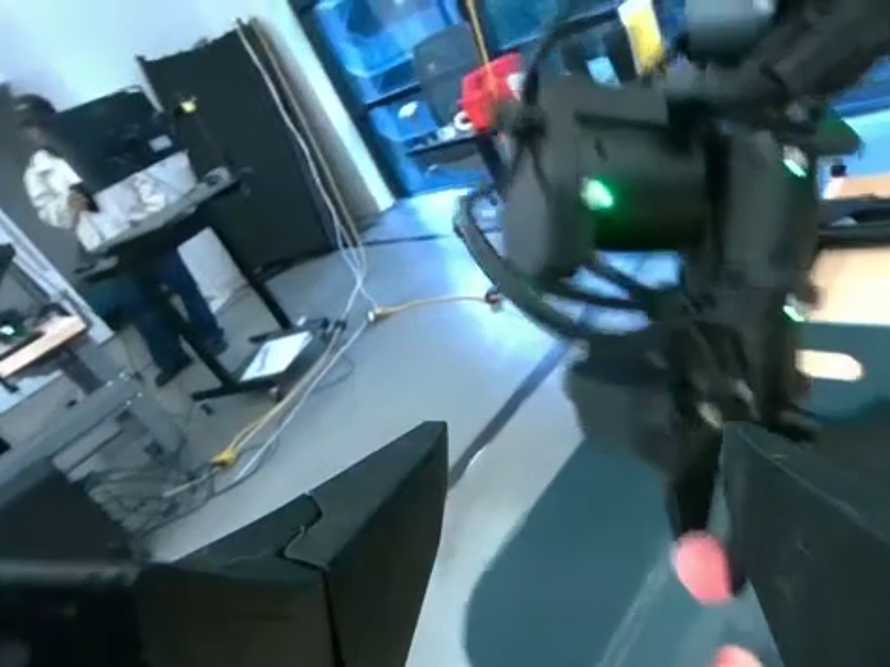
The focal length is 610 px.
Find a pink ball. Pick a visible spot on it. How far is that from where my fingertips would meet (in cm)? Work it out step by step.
Where the fingertips would meet: pixel (589, 450), depth ≈ 11.0 cm
Pink ball: pixel (697, 555), depth ≈ 29.1 cm
Forward = object depth − fingertip depth = 29.1 − 11.0 = 18.1 cm
Right of the fingertips ≈ 6.9 cm
Down from the fingertips ≈ 8.2 cm
Total distance = √(forward² + right² + down²) = √(18.1² + 6.9² + 8.2²) = 21.0 cm
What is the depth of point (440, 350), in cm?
296.0
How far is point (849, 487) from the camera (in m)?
0.077
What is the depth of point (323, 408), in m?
2.936
